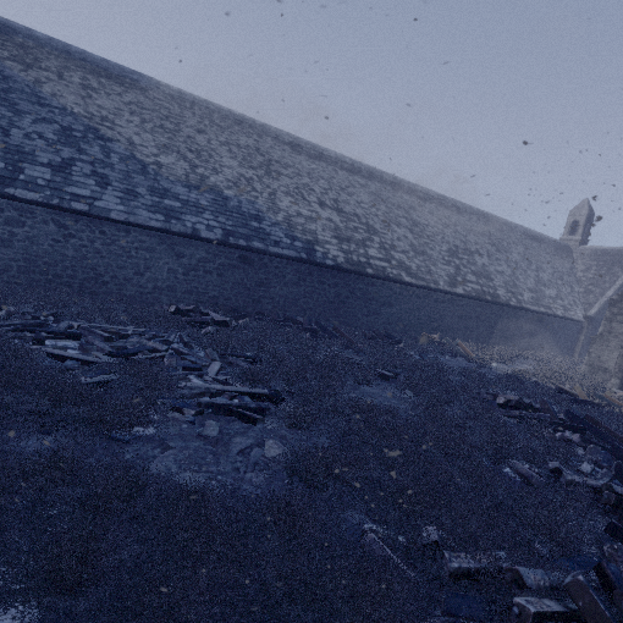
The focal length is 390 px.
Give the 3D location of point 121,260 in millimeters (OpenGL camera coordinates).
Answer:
(-5969, 1580, -13045)

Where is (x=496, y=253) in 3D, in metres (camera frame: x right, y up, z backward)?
(12.00, 3.72, -24.50)

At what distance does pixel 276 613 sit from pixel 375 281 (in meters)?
15.4

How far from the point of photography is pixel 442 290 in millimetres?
18816

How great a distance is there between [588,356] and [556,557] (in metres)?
17.2

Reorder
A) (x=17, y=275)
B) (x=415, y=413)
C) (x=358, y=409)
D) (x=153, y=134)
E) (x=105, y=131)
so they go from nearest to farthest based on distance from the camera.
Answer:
(x=358, y=409), (x=415, y=413), (x=17, y=275), (x=105, y=131), (x=153, y=134)

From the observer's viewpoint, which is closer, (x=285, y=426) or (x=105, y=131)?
(x=285, y=426)

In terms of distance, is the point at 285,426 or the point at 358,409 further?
the point at 358,409

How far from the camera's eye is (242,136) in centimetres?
1894

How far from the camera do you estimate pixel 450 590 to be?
3.13 metres

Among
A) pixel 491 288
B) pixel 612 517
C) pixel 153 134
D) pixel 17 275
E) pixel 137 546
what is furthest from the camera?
pixel 491 288

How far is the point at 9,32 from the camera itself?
15.6m

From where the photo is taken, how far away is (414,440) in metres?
6.13

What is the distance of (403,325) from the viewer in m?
18.4

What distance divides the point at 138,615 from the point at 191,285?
1216cm

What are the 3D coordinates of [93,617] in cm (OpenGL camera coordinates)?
(-143, -202, -262)

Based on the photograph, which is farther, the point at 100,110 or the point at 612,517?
the point at 100,110

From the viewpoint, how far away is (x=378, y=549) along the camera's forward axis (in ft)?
11.9

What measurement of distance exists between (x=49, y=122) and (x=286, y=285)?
30.3ft

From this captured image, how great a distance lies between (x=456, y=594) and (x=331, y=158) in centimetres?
2173

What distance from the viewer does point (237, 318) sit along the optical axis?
14.2 meters

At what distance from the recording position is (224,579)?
2670 mm

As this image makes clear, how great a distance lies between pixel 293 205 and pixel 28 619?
16046 mm
